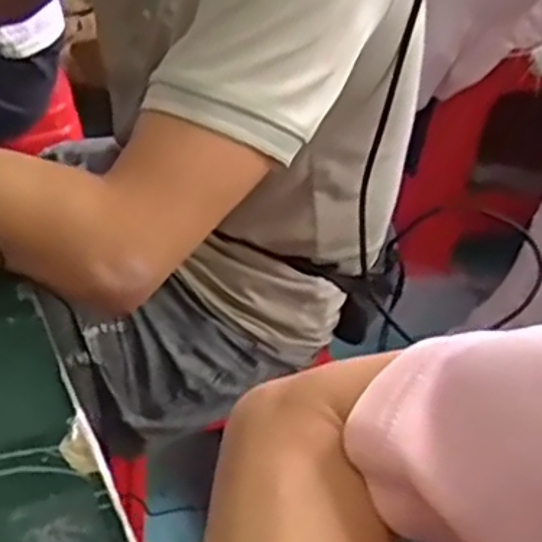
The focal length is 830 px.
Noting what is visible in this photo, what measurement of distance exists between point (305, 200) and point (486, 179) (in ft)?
3.420

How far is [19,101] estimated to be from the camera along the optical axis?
1289 mm

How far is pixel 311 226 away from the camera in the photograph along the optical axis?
0.748m

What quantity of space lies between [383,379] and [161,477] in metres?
1.054

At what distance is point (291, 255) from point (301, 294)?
4.6 cm

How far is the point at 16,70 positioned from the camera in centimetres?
125.4

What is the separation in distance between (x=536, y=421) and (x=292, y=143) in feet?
1.105

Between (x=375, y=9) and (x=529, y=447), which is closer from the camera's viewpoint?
(x=529, y=447)

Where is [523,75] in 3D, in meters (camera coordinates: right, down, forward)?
(0.406, -0.315, 1.516)

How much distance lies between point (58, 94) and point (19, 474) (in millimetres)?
1118

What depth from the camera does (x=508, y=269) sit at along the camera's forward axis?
168.7 centimetres

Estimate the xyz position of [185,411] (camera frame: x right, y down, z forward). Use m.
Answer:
(-0.083, 0.137, 0.795)

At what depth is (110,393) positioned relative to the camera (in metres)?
0.765

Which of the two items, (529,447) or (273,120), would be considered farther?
(273,120)

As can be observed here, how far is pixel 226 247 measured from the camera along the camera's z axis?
2.556 ft

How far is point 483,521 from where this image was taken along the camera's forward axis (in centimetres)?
24.6

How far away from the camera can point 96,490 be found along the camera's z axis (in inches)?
15.62

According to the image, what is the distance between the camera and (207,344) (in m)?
0.786

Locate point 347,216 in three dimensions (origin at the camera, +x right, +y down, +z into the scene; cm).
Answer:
(6.3, -4.5, 75.1)

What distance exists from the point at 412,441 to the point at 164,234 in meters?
0.287
